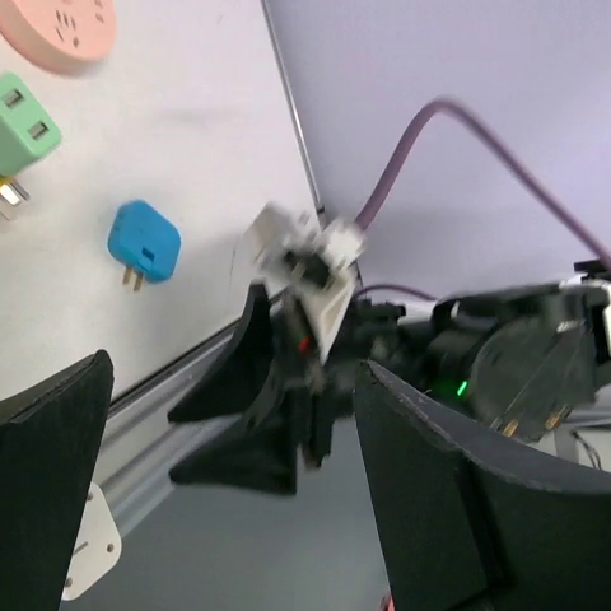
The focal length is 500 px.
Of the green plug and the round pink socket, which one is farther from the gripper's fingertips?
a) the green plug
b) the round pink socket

b

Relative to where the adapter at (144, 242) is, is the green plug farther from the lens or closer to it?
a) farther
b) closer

b

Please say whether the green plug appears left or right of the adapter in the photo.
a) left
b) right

a

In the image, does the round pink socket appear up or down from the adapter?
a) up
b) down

a

